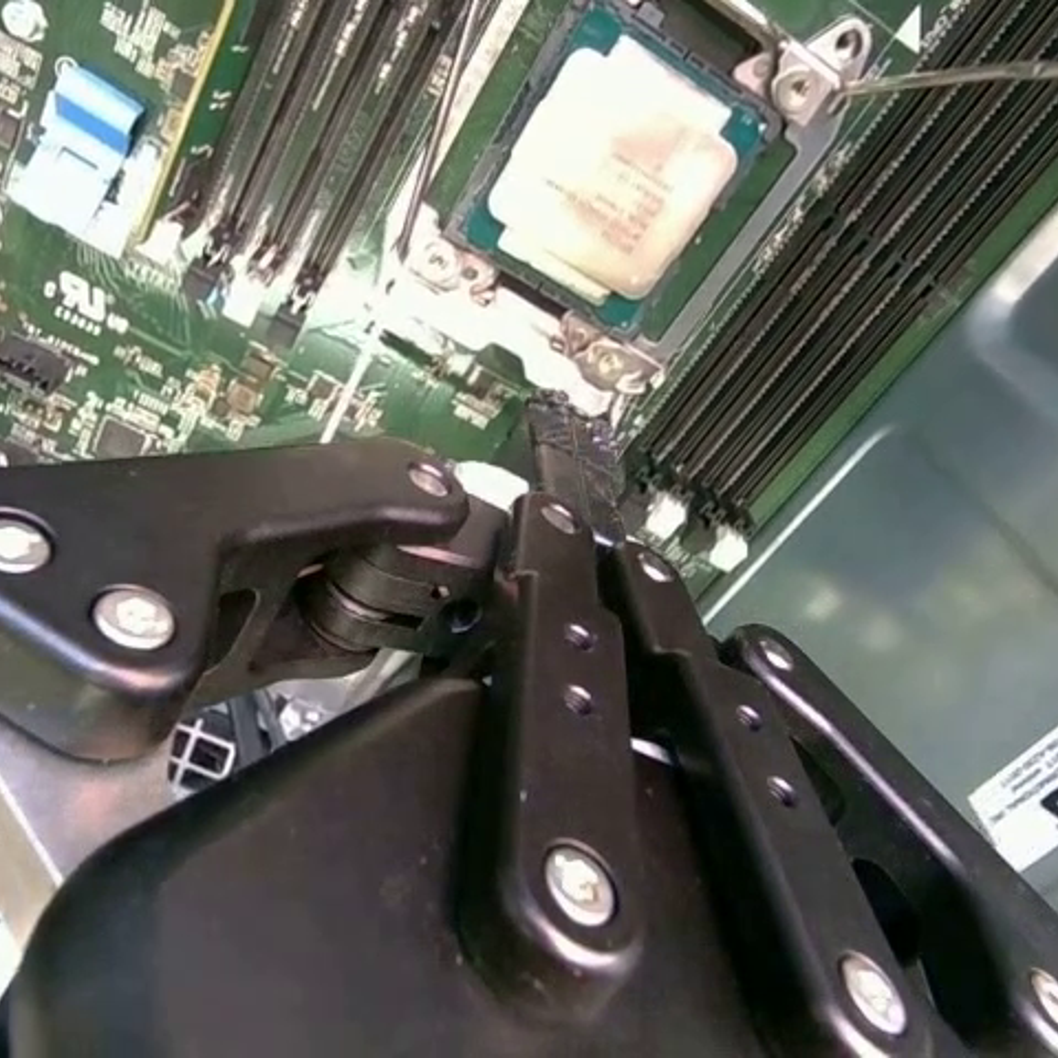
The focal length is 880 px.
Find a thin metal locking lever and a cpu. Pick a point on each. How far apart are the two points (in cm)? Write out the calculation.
Thin metal locking lever: at (1012, 67), depth ≈ 13.7 cm
Cpu: at (627, 168), depth ≈ 18.5 cm
Gap across the image ≈ 5.3 cm
Depth gap = 18.5 − 13.7 = 4.8 cm
Total distance = √(gap across the image² + depth gap²) = √(5.3² + 4.8²) = 7.2 cm
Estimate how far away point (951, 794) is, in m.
0.156
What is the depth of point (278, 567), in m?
0.096
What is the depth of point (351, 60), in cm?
17.9
